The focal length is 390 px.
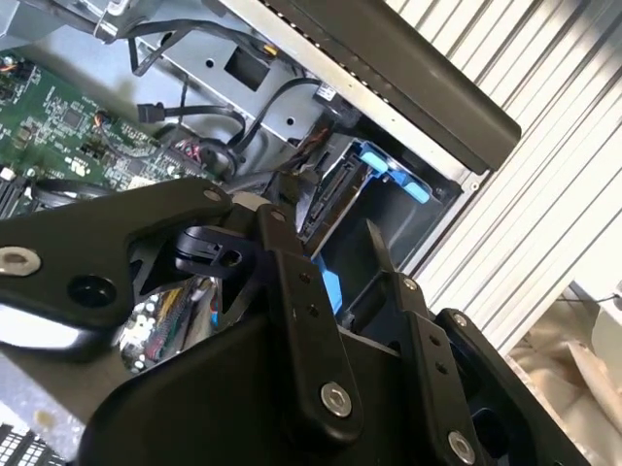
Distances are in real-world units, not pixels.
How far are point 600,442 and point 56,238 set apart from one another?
76.1cm

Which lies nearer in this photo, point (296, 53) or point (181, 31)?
point (296, 53)

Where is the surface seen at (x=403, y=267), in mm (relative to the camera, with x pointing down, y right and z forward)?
(21, 56, 229)

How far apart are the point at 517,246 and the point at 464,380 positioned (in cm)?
37.7

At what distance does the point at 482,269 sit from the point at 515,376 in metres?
0.359

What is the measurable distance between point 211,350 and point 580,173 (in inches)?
18.37

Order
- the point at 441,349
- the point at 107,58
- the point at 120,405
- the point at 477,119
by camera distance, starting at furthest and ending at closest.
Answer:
the point at 107,58
the point at 477,119
the point at 441,349
the point at 120,405

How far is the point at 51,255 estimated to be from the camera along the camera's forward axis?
6.5cm

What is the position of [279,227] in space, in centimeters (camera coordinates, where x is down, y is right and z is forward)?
(-0.1, -0.9, 10.8)

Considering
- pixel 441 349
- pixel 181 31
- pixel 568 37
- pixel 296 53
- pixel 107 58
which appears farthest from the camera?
pixel 568 37

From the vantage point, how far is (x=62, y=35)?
0.969 ft

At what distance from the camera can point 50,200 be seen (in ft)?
0.618

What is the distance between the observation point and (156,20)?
21.4cm

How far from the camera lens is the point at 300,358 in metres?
0.068

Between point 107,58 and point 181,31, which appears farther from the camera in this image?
point 107,58

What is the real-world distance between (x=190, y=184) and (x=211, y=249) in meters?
0.019

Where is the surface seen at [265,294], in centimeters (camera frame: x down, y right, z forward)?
(1.5, -1.1, 9.2)

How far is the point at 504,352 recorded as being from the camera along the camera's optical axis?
1.569 ft

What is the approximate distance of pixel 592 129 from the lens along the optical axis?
394 millimetres

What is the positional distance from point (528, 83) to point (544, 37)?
41 mm

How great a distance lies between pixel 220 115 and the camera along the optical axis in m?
0.311

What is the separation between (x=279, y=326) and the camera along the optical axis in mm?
77

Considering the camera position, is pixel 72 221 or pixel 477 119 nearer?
pixel 72 221
